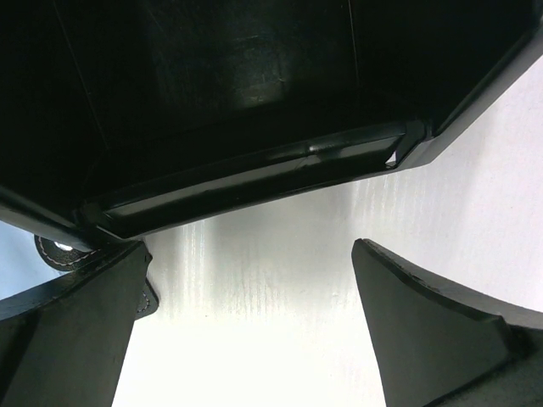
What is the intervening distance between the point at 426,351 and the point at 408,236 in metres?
0.085

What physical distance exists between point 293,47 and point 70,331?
114mm

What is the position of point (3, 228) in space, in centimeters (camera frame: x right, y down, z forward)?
(-9.5, 0.9, 12.4)

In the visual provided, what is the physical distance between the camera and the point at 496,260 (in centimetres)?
18.4

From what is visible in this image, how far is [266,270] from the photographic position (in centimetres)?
16.2

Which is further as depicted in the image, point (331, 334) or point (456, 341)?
point (331, 334)

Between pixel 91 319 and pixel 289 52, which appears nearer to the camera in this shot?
pixel 91 319

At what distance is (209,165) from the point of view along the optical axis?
9.8 cm

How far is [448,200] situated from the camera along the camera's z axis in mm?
167

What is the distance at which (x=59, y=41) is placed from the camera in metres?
0.110

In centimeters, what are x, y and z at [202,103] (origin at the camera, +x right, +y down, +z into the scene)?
(-2.5, -3.6, 13.3)

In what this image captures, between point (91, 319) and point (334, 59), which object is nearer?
point (91, 319)

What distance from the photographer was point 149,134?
0.436 ft

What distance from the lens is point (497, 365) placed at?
0.065 m

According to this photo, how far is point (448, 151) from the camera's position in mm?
158

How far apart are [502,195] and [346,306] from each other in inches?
3.42

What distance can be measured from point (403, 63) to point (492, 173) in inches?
3.30
